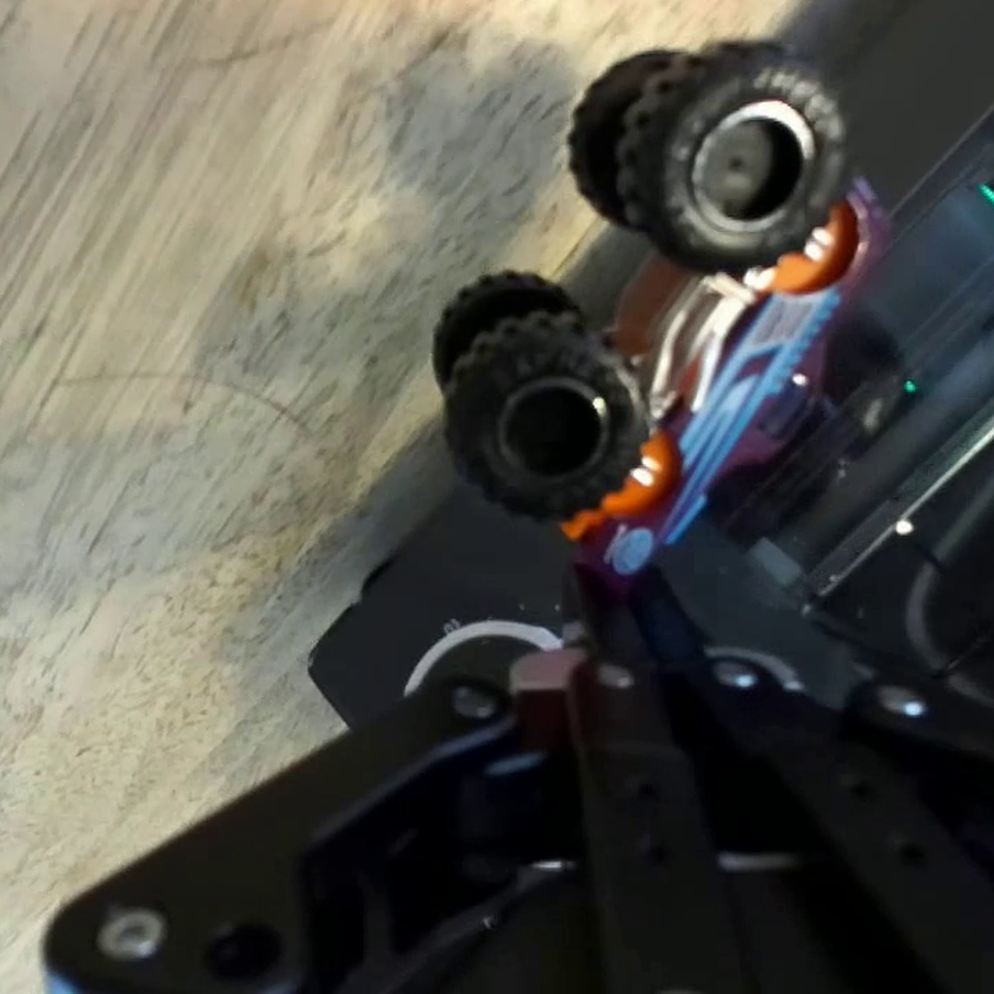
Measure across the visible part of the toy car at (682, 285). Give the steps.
Real size ~ 6.3 cm
Endpoints: (534, 516), (818, 76)
Size in the image = sqrt((818 - 534)**2 + (516 - 76)**2) = 524 px
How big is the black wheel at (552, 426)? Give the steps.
Real size ~ 2.7 cm
Endpoints: (464, 357), (624, 482)
Size in the image = sqrt((624 - 464)**2 + (482 - 357)**2) = 203 px
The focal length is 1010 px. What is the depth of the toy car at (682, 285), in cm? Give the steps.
Distance = focal length * real size / size in the image = 1010 * 6.3 / 524 = 12.1 cm
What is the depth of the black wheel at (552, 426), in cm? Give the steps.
Distance = focal length * real size / size in the image = 1010 * 2.7 / 203 = 13.4 cm
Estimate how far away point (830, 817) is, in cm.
9.2
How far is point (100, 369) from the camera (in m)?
0.172
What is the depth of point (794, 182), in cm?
12.1
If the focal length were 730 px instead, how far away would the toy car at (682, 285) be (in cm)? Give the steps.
Distance = focal length * real size / size in the image = 730 * 6.3 / 524 = 8.8 cm
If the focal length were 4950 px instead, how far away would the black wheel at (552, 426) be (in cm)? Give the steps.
Distance = focal length * real size / size in the image = 4950 * 2.7 / 203 = 65.8 cm
